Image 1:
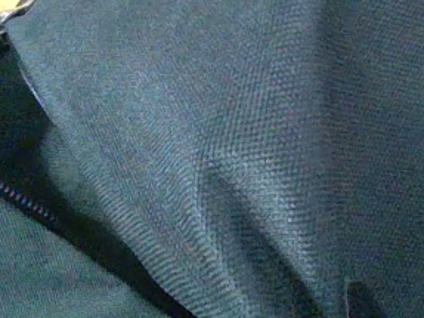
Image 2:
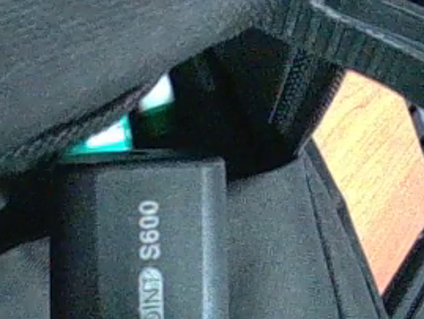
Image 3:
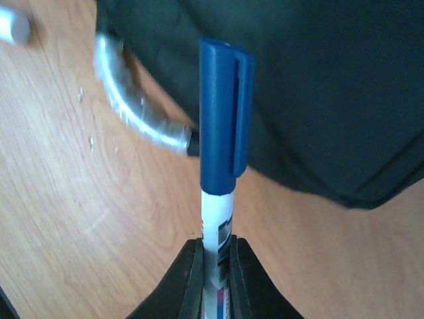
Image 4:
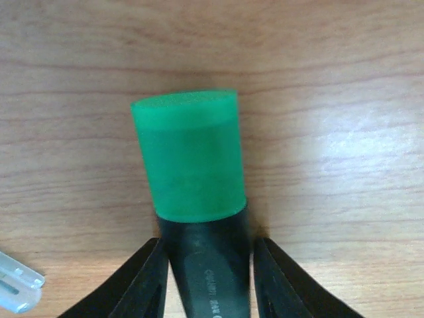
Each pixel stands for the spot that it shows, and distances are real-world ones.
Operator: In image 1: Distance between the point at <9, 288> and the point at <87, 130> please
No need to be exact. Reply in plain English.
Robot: About 8 cm apart.
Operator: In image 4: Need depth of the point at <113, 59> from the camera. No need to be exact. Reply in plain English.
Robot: Close to 7 cm.
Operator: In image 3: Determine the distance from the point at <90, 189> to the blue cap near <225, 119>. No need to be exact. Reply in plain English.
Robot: Around 17 cm, point to point.
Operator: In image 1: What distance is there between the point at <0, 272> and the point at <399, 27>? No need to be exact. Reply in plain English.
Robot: Around 14 cm.
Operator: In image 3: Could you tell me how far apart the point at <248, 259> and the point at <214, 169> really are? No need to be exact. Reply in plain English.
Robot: Approximately 3 cm.
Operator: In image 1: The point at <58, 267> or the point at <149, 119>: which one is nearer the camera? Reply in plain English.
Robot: The point at <149, 119> is the nearer one.
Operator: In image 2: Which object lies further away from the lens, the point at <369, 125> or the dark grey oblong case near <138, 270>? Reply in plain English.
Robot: The point at <369, 125> is more distant.
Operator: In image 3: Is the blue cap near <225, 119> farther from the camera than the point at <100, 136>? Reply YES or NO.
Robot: NO
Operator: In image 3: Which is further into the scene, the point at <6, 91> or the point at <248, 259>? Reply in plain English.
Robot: Farther: the point at <6, 91>
